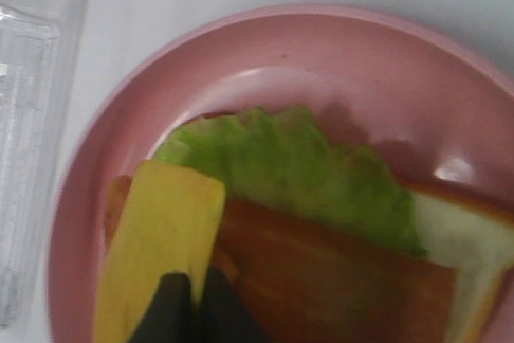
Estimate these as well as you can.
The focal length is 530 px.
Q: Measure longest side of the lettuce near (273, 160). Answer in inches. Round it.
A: 3in.
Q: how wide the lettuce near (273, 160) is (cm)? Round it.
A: 3cm.
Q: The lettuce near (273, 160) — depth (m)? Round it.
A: 0.18m.
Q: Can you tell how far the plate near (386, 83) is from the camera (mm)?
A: 177mm.
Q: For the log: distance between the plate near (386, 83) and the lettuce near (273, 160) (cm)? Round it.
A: 4cm.
